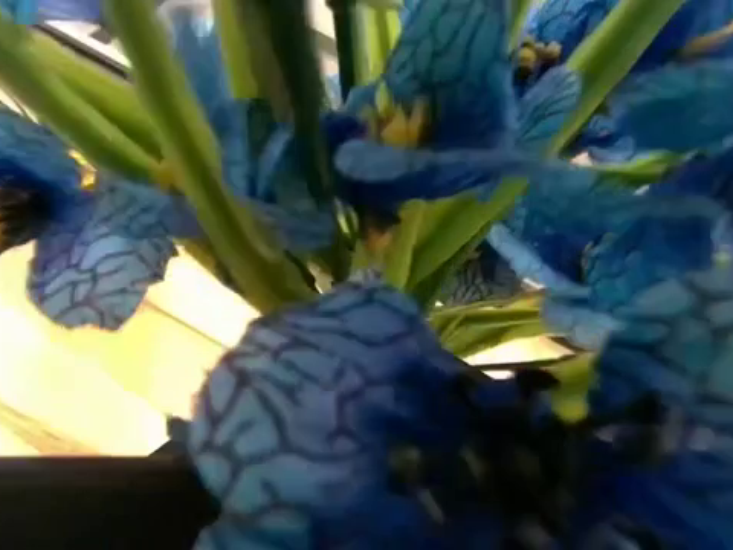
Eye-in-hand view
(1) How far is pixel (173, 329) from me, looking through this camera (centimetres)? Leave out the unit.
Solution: 32.0
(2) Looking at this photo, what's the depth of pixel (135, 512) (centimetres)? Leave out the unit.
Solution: 3.3
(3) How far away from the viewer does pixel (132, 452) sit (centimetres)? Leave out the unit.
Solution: 28.2
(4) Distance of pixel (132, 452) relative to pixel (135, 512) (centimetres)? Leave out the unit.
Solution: 29.2
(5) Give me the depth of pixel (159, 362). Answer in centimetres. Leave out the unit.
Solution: 30.8
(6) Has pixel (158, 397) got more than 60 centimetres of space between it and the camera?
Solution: No
